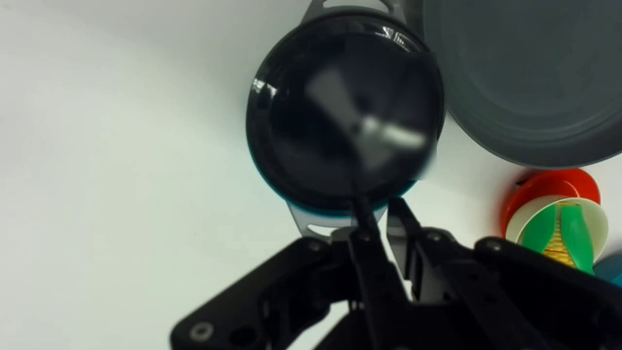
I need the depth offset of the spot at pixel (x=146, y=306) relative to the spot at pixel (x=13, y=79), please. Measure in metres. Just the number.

0.067

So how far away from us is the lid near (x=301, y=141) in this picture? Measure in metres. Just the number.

0.191

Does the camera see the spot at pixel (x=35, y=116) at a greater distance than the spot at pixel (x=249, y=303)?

yep

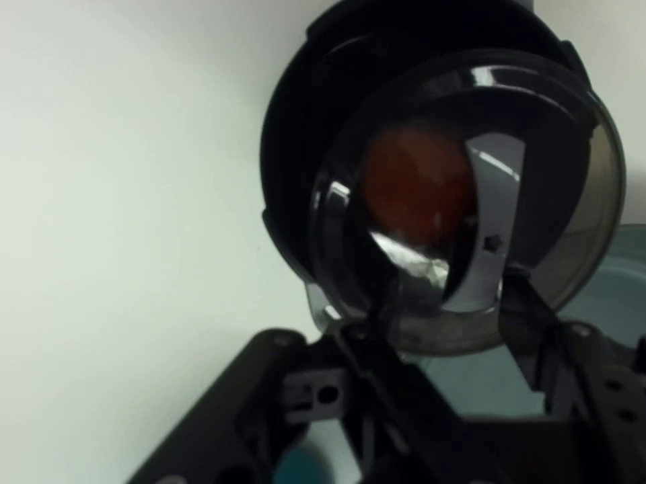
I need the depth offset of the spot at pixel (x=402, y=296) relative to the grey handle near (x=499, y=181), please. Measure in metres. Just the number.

0.022

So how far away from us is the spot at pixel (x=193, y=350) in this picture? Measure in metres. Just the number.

0.282

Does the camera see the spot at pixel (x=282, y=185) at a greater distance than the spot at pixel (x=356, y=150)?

yep

